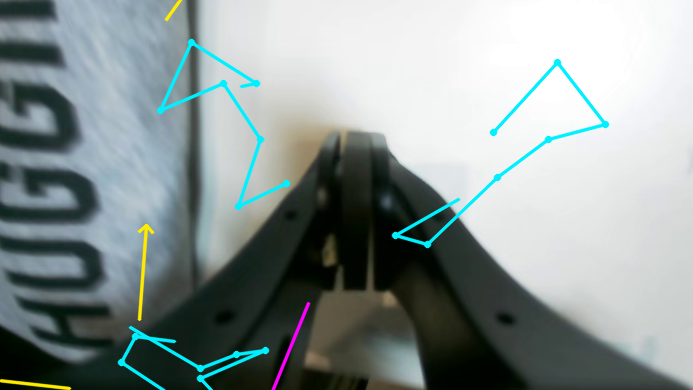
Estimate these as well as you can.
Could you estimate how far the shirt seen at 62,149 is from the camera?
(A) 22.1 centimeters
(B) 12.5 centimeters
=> (B)
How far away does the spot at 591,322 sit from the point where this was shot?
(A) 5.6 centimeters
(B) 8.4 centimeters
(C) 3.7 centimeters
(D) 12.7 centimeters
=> (D)
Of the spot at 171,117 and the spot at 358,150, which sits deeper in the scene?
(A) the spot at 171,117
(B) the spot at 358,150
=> (A)
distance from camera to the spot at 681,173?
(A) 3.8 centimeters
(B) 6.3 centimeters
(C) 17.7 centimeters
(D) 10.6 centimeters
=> (D)
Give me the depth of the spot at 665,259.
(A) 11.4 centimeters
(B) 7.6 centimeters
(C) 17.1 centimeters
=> (A)
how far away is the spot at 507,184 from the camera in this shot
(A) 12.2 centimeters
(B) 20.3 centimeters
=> (A)
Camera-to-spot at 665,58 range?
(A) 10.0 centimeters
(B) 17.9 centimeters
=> (A)
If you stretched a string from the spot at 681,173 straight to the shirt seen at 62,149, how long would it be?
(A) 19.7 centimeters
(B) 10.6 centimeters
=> (A)
